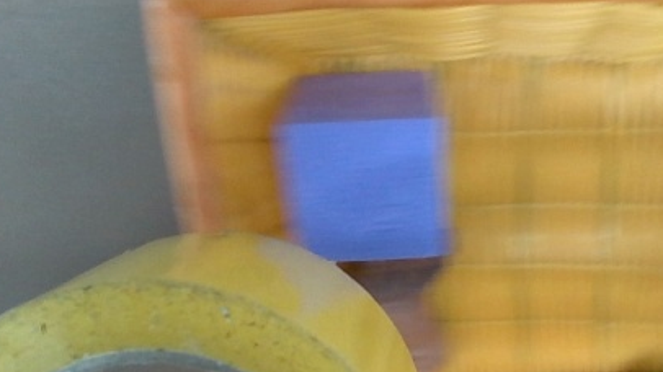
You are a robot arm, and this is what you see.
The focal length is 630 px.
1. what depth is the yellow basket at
29.9 centimeters
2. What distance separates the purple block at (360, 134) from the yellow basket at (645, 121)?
14.6 centimeters
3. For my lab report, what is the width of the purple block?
6.0 centimeters
